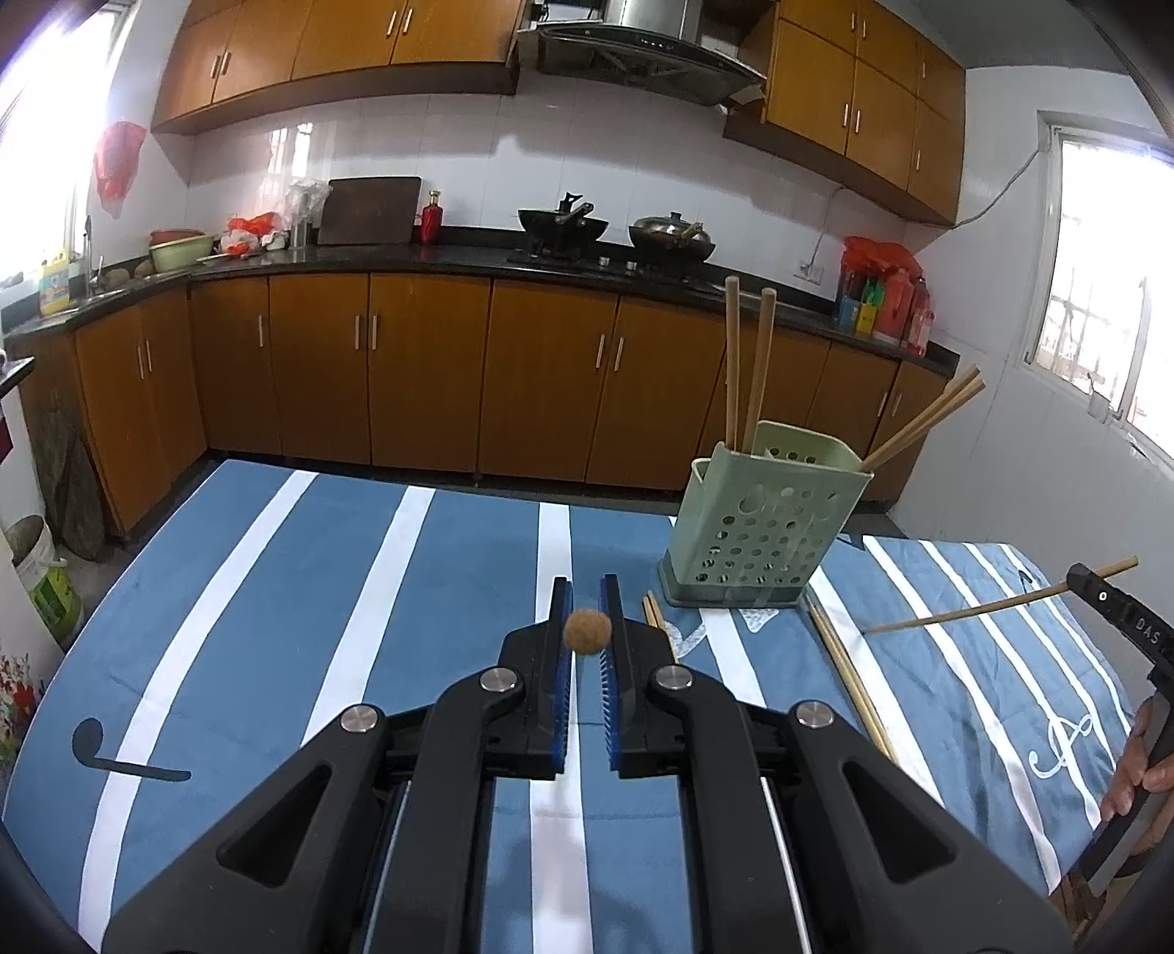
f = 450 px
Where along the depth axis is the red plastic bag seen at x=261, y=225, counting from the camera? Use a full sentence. Judging by eye, the red plastic bag seen at x=261, y=225 is 1360 mm from the camera.
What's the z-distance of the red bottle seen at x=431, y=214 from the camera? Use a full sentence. Measured from the camera, the red bottle seen at x=431, y=214 is 1501 mm away.
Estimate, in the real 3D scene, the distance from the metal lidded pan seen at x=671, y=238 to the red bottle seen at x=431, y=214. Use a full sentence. The red bottle seen at x=431, y=214 lies at a distance from the metal lidded pan seen at x=671, y=238 of about 936 mm.
